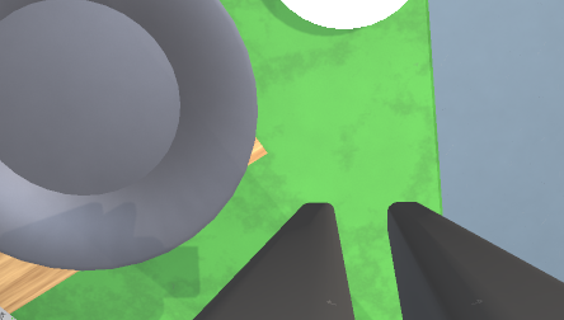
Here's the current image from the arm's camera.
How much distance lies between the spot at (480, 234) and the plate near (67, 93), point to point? 113.5 centimetres.
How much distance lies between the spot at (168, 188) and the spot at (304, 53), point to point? 11.4 centimetres.
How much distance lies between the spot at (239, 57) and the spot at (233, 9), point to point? 2.8 centimetres.
